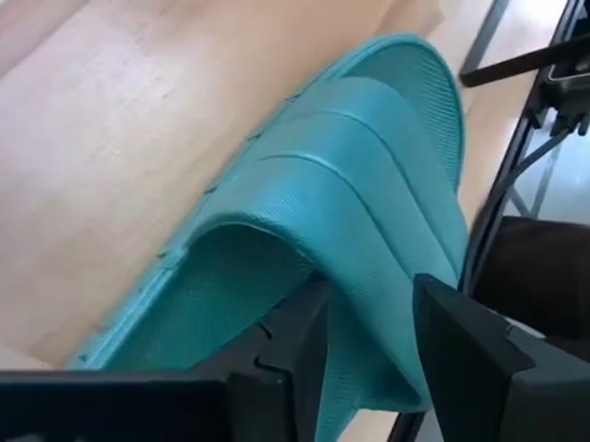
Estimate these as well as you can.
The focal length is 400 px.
**Question:** Before grasping the strap at (352, 201), what lateral and vertical alignment move is needed (inches)? Reply in plain English.
**Answer:** It needs 0.3in left and 1.0in up.

